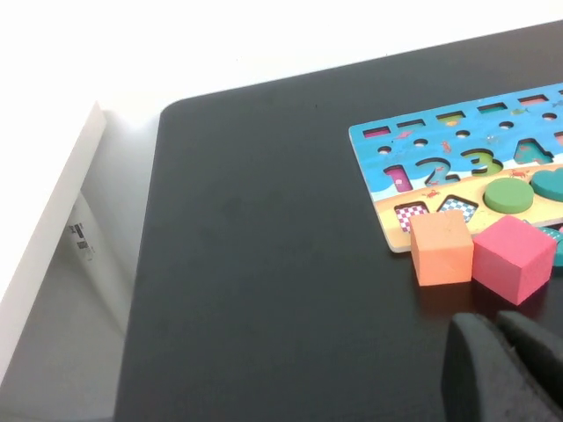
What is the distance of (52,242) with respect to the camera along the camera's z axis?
43.8 cm

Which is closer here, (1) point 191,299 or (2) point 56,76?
(1) point 191,299

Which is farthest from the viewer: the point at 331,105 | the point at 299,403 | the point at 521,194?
the point at 331,105

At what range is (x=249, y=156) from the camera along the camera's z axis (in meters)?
0.466

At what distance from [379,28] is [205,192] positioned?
28.3 centimetres

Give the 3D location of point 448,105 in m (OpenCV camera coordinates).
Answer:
(0.145, -0.097, 0.473)

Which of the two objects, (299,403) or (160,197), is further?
(160,197)

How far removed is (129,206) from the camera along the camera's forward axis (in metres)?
0.686

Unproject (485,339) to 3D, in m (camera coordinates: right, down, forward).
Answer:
(0.037, 0.022, 0.098)

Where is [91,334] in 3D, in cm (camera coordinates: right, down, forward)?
(-27.7, 17.0, 77.7)

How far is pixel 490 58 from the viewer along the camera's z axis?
1.759 ft

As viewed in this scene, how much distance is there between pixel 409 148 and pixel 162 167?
0.214 meters

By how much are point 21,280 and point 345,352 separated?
0.799 feet

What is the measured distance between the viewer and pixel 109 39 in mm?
563

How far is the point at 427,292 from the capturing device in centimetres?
31.1

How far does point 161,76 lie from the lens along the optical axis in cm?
58.7

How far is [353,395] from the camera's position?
0.267 m

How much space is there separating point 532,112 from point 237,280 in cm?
28.2

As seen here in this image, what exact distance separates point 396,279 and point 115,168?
437 millimetres

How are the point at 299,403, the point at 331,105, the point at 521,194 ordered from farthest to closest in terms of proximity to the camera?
the point at 331,105
the point at 521,194
the point at 299,403

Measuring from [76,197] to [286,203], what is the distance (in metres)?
0.214

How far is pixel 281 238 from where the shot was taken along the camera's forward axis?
37.2cm
